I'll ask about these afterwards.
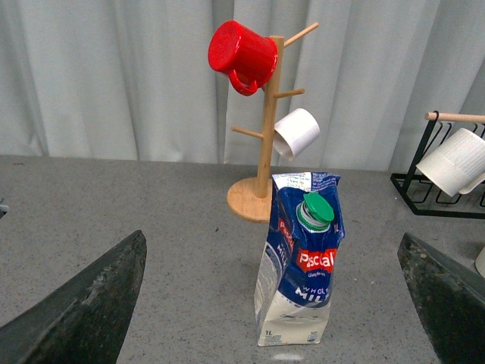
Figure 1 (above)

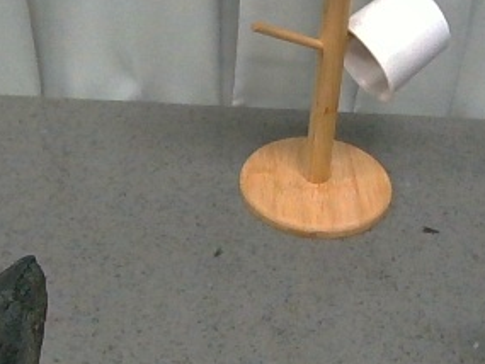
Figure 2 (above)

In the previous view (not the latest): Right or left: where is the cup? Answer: right
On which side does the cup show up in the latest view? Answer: right
